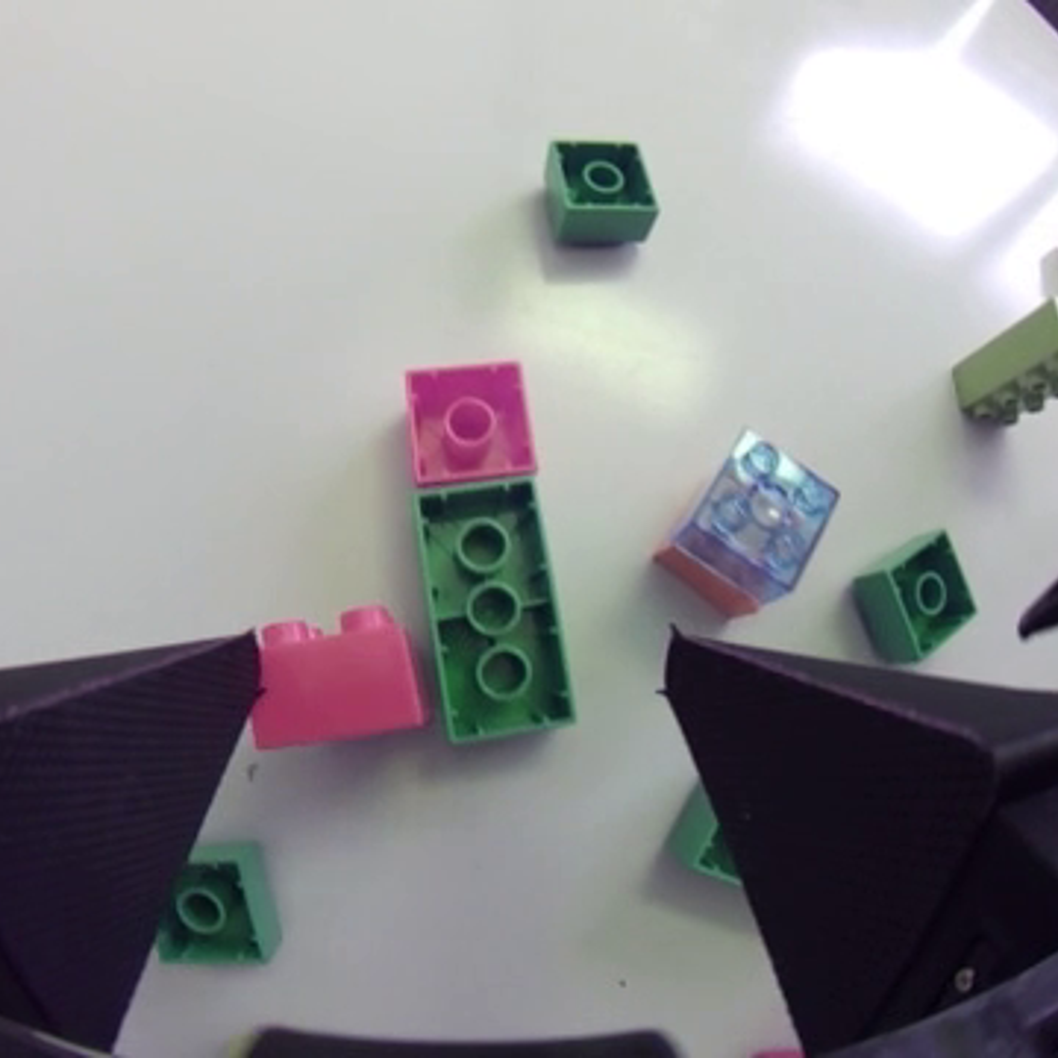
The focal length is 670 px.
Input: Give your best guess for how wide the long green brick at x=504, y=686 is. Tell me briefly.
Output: My estimate is 3.0 centimetres.
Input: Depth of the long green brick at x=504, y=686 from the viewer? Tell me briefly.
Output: About 15.8 centimetres.
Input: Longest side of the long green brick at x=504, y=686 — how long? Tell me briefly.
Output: I'd put the long green brick at x=504, y=686 at 6.3 centimetres.
